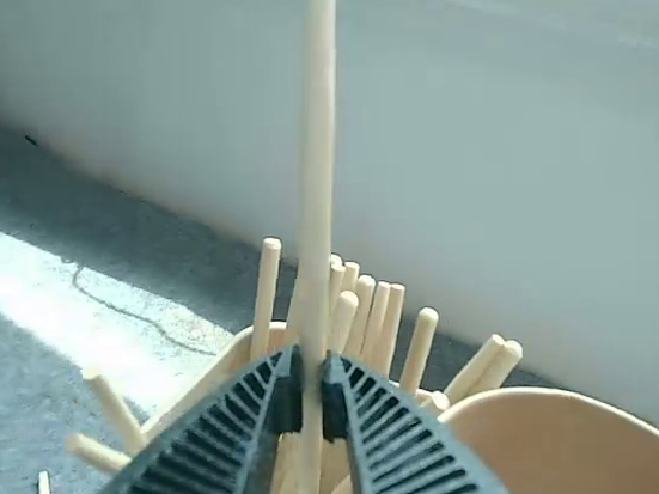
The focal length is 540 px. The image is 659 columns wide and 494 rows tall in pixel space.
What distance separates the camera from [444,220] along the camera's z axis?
0.463 m

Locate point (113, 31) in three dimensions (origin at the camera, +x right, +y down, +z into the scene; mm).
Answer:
(-205, -204, 526)

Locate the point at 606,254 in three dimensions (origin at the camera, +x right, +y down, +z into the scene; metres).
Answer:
(0.214, 0.006, 0.412)

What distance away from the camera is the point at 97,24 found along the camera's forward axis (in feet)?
1.747

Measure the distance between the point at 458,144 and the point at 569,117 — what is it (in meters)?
0.082

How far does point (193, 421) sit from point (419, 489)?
0.042 meters

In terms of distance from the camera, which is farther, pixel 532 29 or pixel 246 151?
pixel 246 151

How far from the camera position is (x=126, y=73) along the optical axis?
21.44 inches

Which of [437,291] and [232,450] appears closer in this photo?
[232,450]

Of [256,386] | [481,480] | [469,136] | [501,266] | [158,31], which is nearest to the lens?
[481,480]

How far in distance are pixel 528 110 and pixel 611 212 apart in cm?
9.8

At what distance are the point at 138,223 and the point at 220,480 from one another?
1.703ft

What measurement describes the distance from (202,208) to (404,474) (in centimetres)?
53.6

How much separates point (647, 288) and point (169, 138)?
46.1 cm

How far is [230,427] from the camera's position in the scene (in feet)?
0.327

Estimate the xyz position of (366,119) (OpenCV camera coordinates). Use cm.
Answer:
(3.1, -10.6, 44.9)

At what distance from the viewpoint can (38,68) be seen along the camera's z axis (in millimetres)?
606

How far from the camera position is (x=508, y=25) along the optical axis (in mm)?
362

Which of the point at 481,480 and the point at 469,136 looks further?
the point at 469,136

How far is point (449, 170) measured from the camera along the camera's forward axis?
0.439 meters

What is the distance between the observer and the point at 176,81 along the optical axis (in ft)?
1.697

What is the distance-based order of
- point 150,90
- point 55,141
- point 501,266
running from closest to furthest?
point 501,266
point 150,90
point 55,141

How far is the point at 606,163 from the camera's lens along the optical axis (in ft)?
1.246
